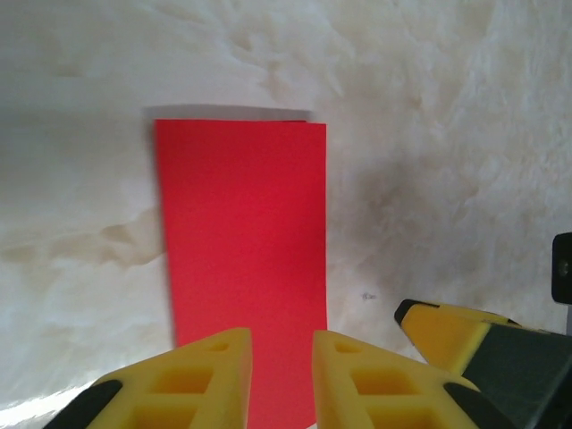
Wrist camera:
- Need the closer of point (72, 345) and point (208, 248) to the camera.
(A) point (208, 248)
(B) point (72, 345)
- B
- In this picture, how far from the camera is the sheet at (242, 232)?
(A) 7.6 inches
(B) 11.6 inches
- A
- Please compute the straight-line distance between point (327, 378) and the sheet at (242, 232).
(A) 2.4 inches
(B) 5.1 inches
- B
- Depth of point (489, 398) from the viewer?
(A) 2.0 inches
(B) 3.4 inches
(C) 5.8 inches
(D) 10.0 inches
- C
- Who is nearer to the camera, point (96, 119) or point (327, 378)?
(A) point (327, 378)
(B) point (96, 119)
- A
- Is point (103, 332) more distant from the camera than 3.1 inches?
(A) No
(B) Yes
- B
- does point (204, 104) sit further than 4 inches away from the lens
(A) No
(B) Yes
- B
